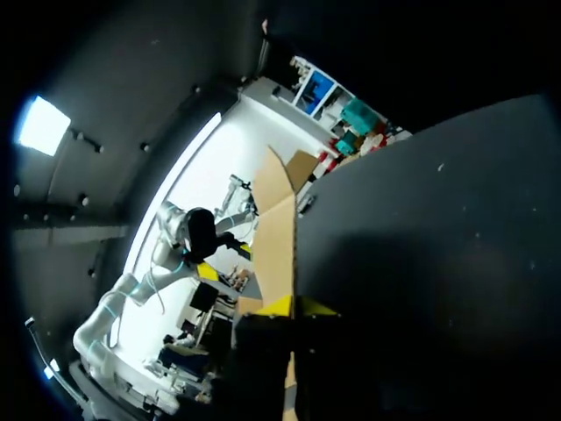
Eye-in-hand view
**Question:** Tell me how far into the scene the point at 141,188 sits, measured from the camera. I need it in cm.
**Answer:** The z-distance from the camera to the point at 141,188 is 243.0 cm.

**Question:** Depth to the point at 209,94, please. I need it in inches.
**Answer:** From the viewpoint of this photo, the point at 209,94 is 103.4 in away.

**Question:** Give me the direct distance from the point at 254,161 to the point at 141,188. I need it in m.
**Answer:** The real-world distance between the point at 254,161 and the point at 141,188 is approximately 2.219 m.

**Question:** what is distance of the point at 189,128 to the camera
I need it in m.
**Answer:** In this image, the depth of the point at 189,128 is roughly 2.603 m.

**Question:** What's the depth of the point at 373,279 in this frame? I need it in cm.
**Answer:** The camera sees the point at 373,279 at a depth of 20.1 cm.

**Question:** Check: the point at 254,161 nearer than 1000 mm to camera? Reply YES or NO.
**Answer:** NO

